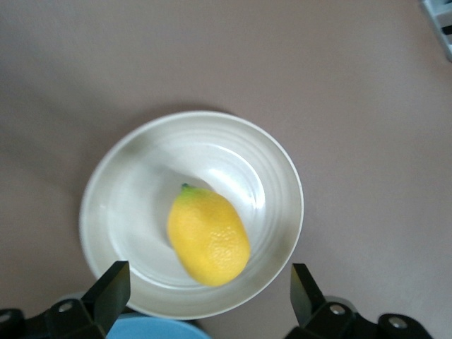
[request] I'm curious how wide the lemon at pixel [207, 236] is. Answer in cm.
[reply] 5.8
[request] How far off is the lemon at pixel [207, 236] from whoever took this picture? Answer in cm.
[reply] 20.6
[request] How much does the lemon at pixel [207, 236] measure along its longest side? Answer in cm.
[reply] 8.6
